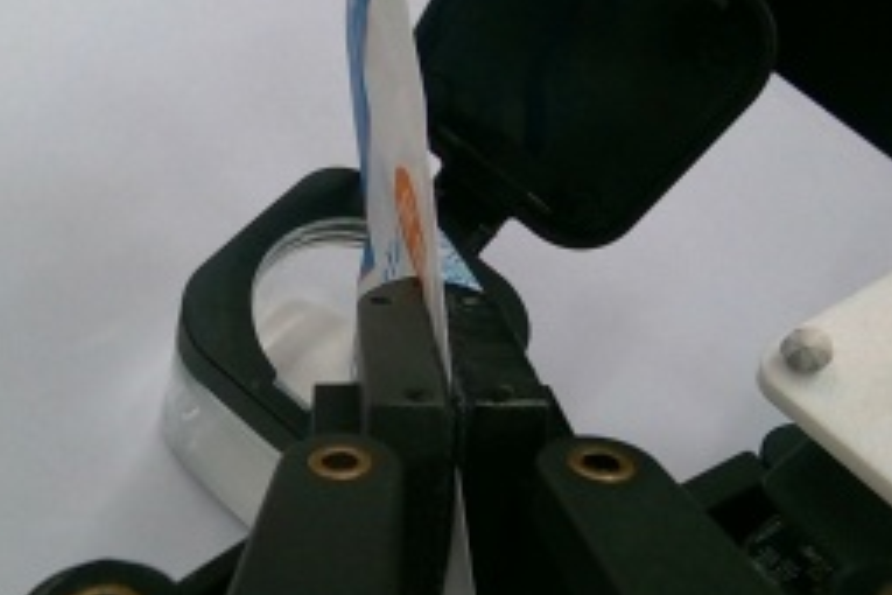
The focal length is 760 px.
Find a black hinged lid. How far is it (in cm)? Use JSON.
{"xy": [596, 57], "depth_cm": 17.2}
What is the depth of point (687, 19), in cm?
16.0
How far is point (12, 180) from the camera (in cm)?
26.8
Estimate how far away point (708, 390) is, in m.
0.31
